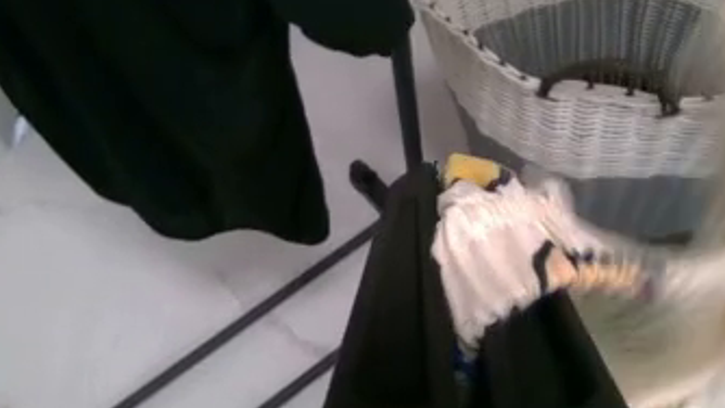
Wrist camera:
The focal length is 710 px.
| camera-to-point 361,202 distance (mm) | 1232 |
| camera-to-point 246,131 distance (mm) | 609 |
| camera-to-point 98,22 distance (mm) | 527 |
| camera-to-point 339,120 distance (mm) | 1349 |
